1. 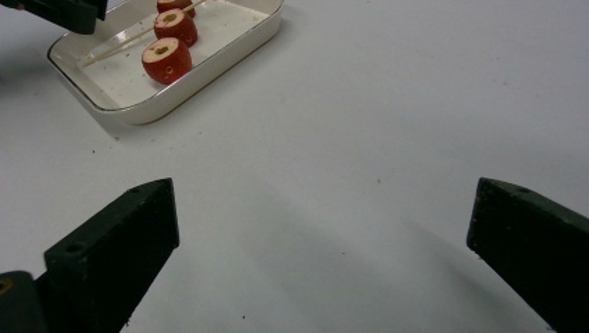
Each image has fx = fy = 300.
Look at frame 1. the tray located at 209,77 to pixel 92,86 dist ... 98 mm
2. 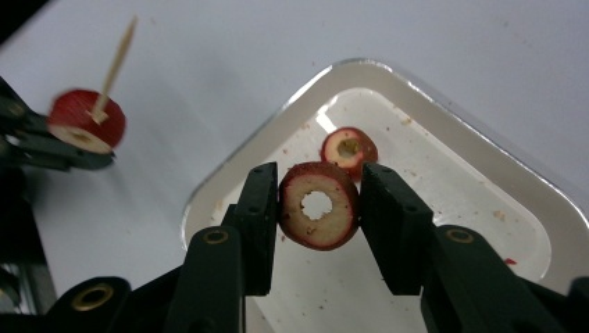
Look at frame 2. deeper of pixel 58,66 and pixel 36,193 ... Pixel 58,66
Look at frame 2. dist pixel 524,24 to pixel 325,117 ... 118 mm
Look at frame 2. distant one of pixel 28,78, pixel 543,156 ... Pixel 28,78
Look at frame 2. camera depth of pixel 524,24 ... 162 mm
